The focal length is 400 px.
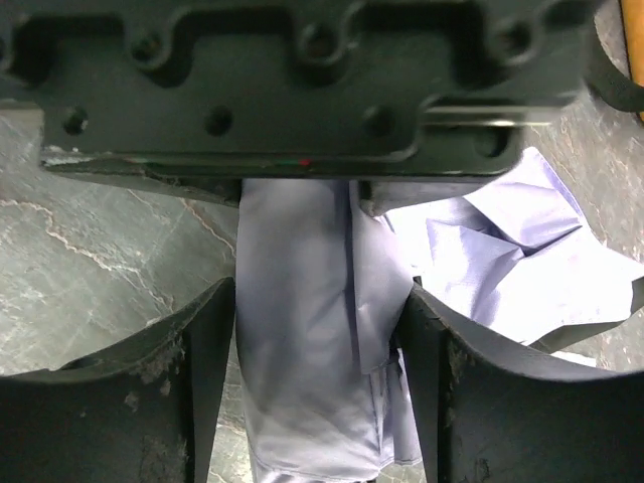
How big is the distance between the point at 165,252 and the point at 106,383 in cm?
9.0

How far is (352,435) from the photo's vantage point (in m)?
0.12

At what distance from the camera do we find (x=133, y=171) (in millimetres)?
68

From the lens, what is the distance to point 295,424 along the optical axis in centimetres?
12.4

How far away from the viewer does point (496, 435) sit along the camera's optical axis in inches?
2.64

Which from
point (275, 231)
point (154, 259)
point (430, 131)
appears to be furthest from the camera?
point (154, 259)

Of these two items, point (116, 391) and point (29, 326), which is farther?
point (29, 326)

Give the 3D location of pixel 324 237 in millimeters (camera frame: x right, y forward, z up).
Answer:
(1, 117, 2)

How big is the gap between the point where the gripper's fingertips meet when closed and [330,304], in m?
0.03

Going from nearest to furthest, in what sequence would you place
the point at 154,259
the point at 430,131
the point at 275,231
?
the point at 430,131 → the point at 275,231 → the point at 154,259

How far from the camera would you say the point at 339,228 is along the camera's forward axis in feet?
0.39

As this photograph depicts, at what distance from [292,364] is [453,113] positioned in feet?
0.30

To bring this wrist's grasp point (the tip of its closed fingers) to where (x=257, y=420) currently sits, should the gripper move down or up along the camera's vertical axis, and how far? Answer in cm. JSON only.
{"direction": "down", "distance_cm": 3.9}

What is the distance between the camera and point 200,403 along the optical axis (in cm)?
10.6

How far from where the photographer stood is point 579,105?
0.869ft

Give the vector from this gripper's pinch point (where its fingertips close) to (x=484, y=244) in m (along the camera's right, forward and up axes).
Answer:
(0.074, 0.024, 0.017)

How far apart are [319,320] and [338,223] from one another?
0.03m

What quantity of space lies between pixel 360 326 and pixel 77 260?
0.10 meters

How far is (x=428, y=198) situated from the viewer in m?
0.08

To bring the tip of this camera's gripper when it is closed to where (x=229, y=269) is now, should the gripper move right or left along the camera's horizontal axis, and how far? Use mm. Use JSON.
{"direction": "left", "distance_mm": 34}

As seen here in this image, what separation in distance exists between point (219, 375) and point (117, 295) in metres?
0.05

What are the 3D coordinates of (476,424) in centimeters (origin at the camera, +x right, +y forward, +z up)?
(3.0, 7.5, -3.5)

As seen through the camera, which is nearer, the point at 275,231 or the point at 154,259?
the point at 275,231

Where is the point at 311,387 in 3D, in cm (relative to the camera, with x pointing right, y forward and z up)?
(-0.3, 12.2, -4.5)

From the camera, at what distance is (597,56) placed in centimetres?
25.5

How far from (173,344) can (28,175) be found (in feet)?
0.28

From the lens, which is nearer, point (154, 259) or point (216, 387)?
point (216, 387)
